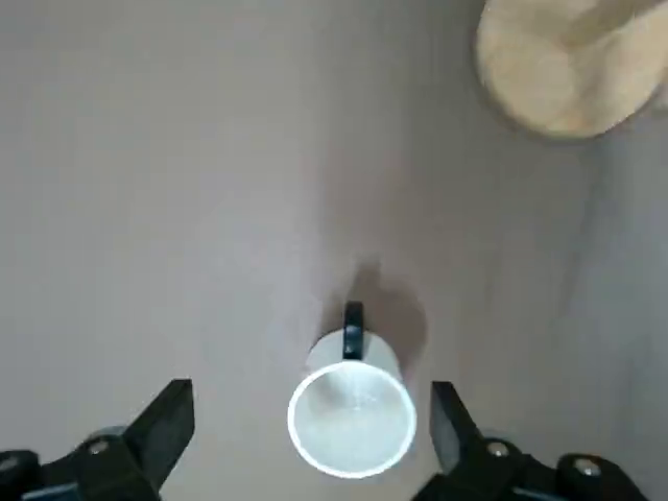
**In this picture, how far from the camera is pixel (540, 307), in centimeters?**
35.5 centimeters

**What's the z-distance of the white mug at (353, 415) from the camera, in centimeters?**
35.4 centimeters

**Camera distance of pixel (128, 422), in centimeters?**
39.3 centimeters

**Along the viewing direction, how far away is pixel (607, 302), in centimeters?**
35.2 centimeters

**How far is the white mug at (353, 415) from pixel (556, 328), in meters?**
0.196 meters

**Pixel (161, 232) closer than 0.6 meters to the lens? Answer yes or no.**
yes

